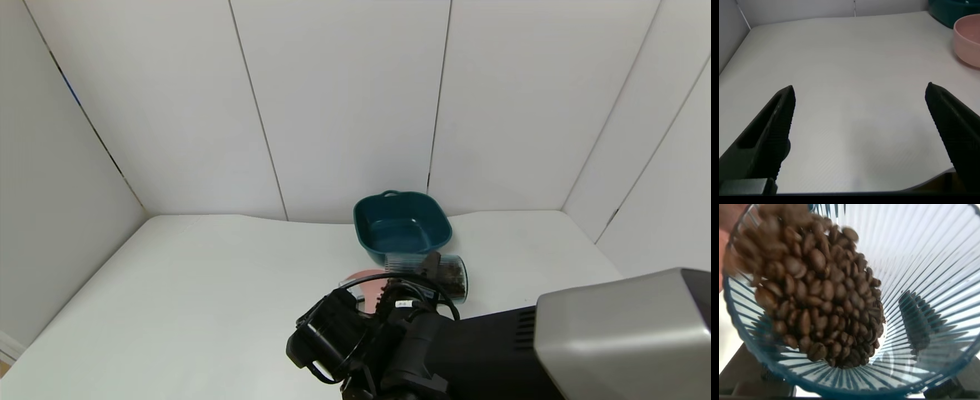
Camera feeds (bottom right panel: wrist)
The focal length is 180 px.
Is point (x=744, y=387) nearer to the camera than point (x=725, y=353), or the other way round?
point (x=744, y=387)
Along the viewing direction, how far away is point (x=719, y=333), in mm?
197 millimeters
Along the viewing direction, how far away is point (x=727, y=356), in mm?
217 millimeters
